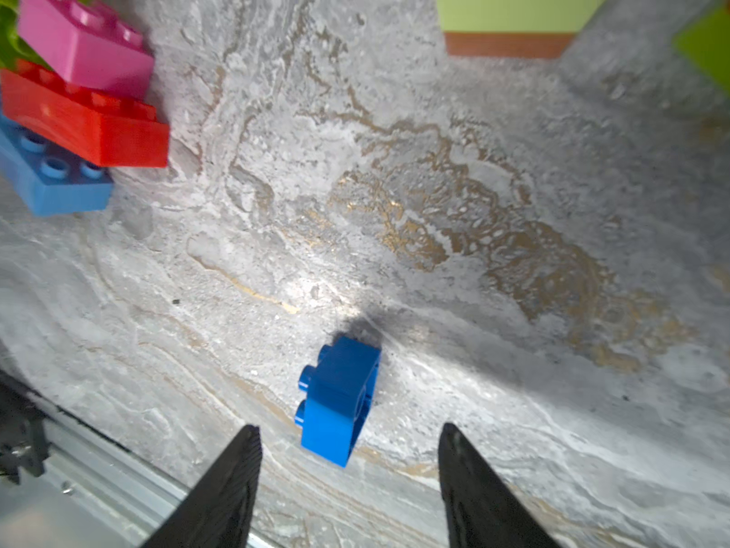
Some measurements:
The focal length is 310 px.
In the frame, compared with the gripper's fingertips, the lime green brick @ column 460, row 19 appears higher.
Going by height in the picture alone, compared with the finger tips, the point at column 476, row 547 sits lower.
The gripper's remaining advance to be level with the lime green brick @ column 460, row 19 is 2.9 cm.
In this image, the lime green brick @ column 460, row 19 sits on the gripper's right.
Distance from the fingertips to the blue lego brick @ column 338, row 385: 1.9 cm.
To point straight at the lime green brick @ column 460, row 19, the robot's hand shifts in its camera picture up.
